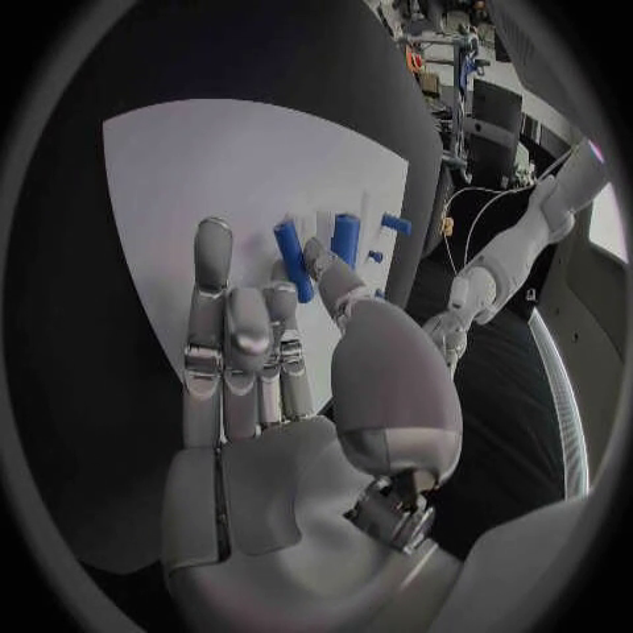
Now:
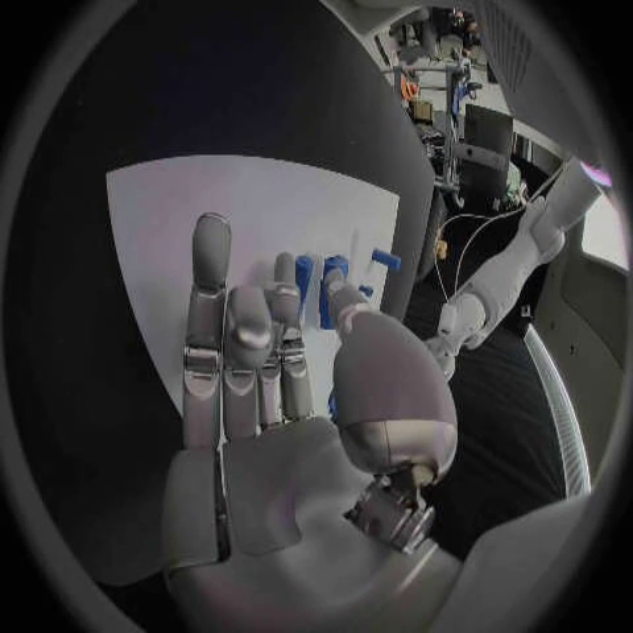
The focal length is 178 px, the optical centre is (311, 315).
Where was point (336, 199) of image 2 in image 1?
[345, 155]
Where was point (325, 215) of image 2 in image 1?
[333, 170]
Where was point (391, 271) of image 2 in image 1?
[400, 236]
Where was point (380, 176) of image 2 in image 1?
[389, 137]
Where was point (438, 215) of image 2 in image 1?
[445, 191]
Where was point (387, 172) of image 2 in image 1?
[395, 134]
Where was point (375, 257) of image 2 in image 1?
[384, 222]
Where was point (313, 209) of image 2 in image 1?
[320, 162]
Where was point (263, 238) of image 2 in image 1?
[268, 189]
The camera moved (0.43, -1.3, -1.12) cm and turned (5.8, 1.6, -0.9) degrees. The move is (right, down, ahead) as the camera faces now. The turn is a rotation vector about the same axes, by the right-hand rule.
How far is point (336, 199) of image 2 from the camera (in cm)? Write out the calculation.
Match in image 1: (345, 155)
Lens distortion: too large to triangulate
Depth by eye: about 17.3 cm
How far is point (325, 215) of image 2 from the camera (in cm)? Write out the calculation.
Match in image 1: (333, 170)
Lens distortion: too large to triangulate
Depth by eye: about 16.9 cm
